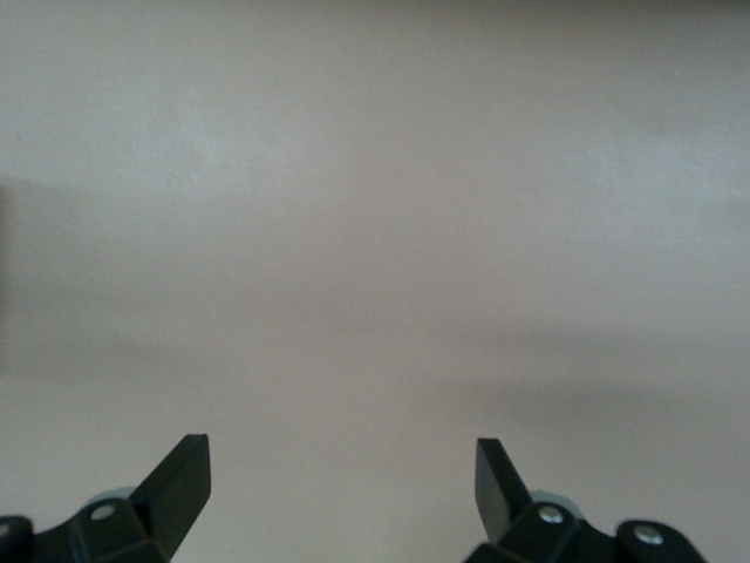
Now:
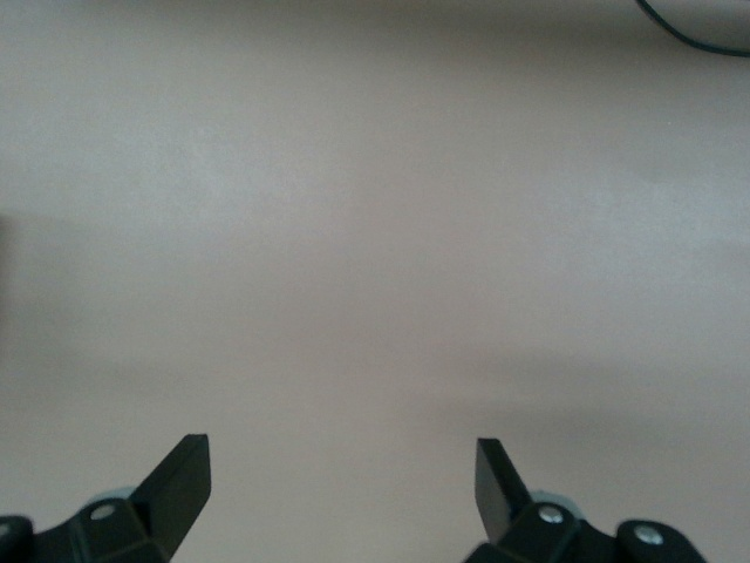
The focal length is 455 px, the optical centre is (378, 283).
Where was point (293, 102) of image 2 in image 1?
[284, 60]
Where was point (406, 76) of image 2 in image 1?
[400, 29]
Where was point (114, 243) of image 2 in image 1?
[109, 211]
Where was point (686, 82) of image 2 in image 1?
[696, 27]
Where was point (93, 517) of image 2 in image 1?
on the gripper
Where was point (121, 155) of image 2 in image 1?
[111, 120]
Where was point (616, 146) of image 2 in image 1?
[620, 97]
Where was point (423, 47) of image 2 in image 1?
out of view
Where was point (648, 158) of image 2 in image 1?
[654, 110]
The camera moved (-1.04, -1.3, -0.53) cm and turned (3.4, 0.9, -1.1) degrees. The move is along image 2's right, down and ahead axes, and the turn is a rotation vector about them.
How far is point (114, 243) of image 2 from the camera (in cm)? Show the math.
In image 1: (109, 211)
Lens distortion: small
Without the rotation = (109, 211) rotated by (-3.4, -0.9, 1.1) degrees = (103, 233)
Shift in x = 103 − 114 = -11 px
Pixels from centre = 103 − 378 = -275 px
Depth = (focal length × move right − pixels from centre × move ahead) / shift = (455 × (-1.04) − (-275) × (-0.53)) / (-11) = (-473.2 − 145.75) / (-11) = -618.95 / (-11) = 56.3 cm
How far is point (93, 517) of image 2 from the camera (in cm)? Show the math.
In image 1: it moves with the camera, so can't triangulate
Depth ≈ 10.3 cm
